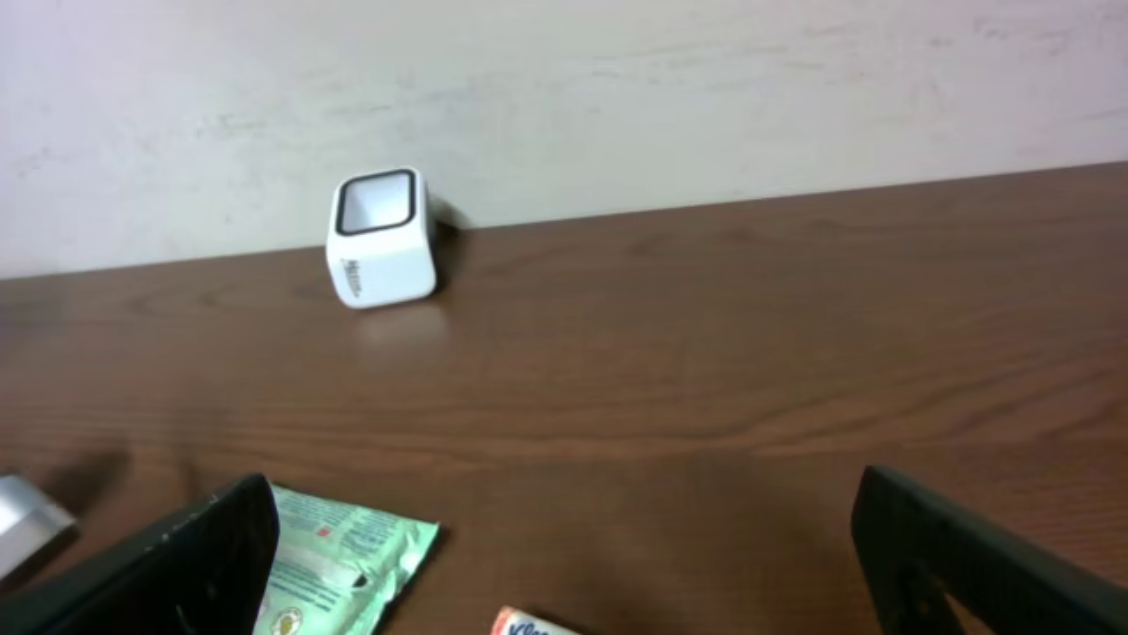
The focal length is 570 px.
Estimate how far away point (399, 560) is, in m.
0.261
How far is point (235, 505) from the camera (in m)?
0.083
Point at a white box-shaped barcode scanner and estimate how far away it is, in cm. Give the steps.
Location: (378, 244)
Endpoints: (326, 248), (430, 229)
Span in the image = sqrt((430 - 326)**2 + (248 - 229)**2) = 106 px
Actual span ~ 8.8 cm
Distance = focal length * actual span / span in the image = 570 * 8.8 / 106 = 47.3 cm
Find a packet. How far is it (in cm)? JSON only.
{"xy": [349, 552], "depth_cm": 25.9}
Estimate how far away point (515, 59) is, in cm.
52.8
